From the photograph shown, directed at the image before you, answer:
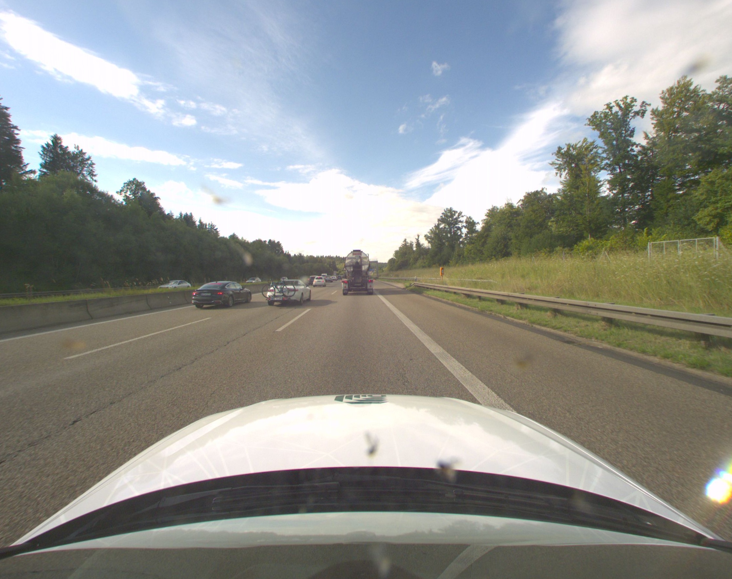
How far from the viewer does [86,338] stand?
27.0 feet

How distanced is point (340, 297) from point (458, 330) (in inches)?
548

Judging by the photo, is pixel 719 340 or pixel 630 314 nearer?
pixel 719 340

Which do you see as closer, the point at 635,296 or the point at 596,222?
the point at 635,296

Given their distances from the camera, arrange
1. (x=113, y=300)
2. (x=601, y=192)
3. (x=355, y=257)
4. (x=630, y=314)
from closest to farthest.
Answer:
(x=630, y=314)
(x=113, y=300)
(x=355, y=257)
(x=601, y=192)

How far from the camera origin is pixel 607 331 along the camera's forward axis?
23.6 feet

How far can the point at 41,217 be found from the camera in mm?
30576

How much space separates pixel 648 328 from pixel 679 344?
128 centimetres

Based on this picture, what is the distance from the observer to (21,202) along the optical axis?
30183mm

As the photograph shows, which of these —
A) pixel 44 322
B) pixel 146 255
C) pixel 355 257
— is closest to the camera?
pixel 44 322

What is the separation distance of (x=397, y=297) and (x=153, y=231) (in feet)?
153

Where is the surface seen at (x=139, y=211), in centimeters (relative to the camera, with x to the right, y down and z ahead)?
(-3455, -1169, 4644)

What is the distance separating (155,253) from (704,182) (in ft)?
216

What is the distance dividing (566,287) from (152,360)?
1589 centimetres

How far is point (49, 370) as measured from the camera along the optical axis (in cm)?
532

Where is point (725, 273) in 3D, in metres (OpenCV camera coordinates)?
(9.66, -0.43, 8.82)

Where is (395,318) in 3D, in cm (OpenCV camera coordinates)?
(103, 99, 1130)

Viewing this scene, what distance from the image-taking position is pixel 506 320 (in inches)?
414

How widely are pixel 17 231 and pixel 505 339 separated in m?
43.2

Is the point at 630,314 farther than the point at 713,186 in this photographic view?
No

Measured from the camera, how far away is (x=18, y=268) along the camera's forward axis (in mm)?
32359

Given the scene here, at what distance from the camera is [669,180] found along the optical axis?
46411mm

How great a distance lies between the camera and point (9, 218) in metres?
30.4
